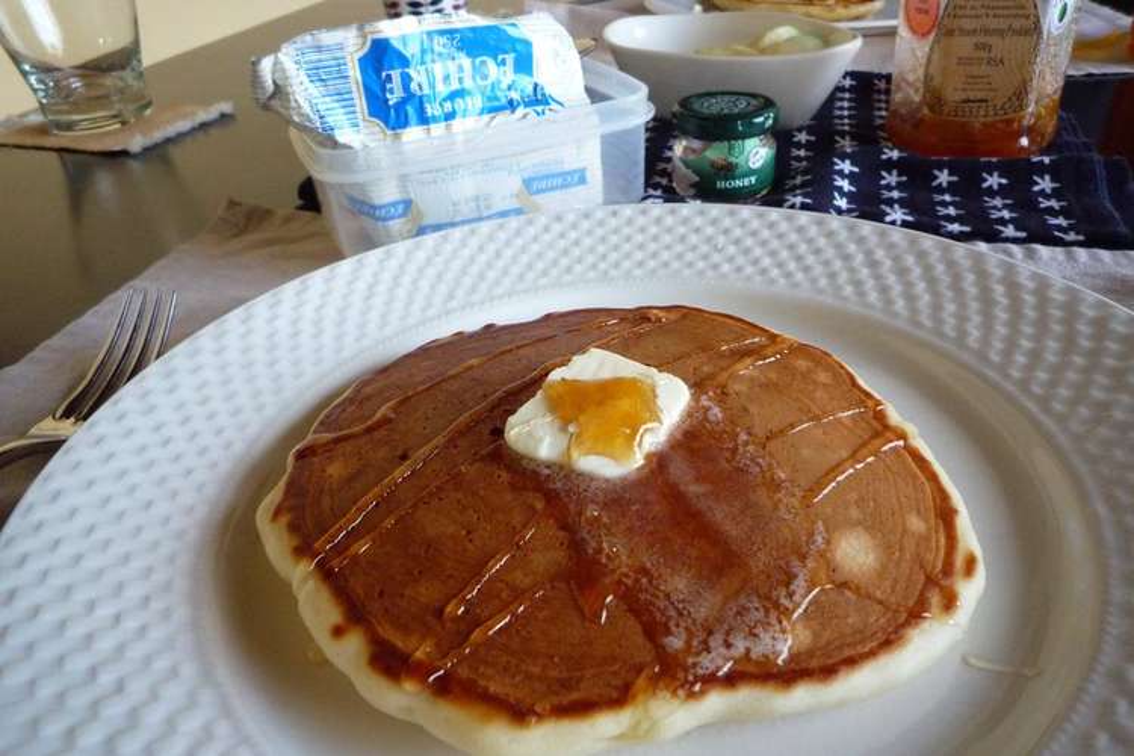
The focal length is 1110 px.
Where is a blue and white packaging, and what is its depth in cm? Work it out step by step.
Position in the image: (419, 77)
Opposite edges: (253, 89), (579, 65)
Size in pixels = √((579 - 253)² + (89 - 65)²) = 327 px
True size ≈ 13.3 cm
Depth = focal length · true size / size in pixels = 1110 · 13.3 / 327 = 45.1 cm
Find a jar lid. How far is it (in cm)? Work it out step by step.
Position in the image: (725, 115)
Opposite edges: (673, 117), (777, 114)
Size in pixels = √((777 - 673)² + (117 - 114)²) = 104 px
True size ≈ 4.7 cm
Depth = focal length · true size / size in pixels = 1110 · 4.7 / 104 = 50.2 cm
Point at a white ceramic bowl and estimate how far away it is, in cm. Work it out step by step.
Position in the image: (744, 74)
Opposite edges: (608, 44), (844, 68)
Size in pixels = √((844 - 608)² + (68 - 44)²) = 237 px
True size ≈ 12.0 cm
Depth = focal length · true size / size in pixels = 1110 · 12.0 / 237 = 56.2 cm
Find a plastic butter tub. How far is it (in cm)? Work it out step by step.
Position in the image: (487, 170)
Opposite edges: (321, 203), (644, 133)
Size in pixels = √((644 - 321)² + (203 - 133)²) = 330 px
True size ≈ 14.0 cm
Depth = focal length · true size / size in pixels = 1110 · 14.0 / 330 = 47.1 cm
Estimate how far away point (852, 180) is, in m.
0.506
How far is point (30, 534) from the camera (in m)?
0.326
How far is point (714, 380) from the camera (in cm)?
37.2
